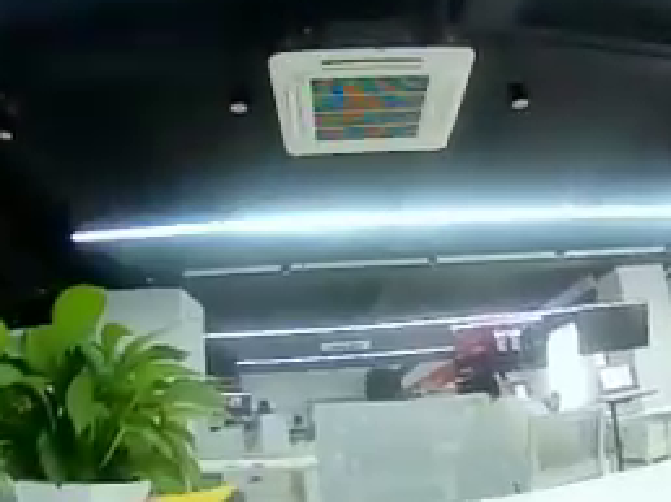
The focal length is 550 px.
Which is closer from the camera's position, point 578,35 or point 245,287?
point 578,35

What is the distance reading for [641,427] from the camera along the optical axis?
3592 millimetres

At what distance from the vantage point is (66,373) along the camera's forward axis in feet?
1.67

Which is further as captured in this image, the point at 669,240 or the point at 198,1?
the point at 669,240

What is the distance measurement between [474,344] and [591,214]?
5.672ft

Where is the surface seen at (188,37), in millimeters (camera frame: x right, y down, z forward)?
(-766, -1027, 2492)

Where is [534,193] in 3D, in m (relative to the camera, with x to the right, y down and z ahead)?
(1.632, -0.482, 4.287)

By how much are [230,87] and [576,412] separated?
250.9 cm

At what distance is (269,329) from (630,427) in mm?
3592

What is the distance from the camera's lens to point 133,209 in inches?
158.34

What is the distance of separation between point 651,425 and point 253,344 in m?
3.84

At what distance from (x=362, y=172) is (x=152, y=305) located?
2.92 meters

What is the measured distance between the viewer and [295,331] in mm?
5558

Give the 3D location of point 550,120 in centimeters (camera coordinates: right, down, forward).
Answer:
(137.2, -86.4, 329.8)

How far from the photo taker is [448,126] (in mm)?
2952

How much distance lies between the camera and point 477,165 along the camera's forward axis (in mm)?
3829

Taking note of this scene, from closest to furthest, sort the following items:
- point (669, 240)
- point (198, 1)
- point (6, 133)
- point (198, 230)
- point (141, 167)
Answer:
point (198, 1)
point (6, 133)
point (141, 167)
point (198, 230)
point (669, 240)

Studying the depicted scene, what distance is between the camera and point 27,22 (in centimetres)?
220.3

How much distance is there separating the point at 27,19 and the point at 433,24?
80.31 inches

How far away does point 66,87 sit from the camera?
8.824ft

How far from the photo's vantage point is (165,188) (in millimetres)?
3779

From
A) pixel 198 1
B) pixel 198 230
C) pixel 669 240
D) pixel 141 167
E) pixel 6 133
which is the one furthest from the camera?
pixel 669 240

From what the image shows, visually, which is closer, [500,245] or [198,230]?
[198,230]
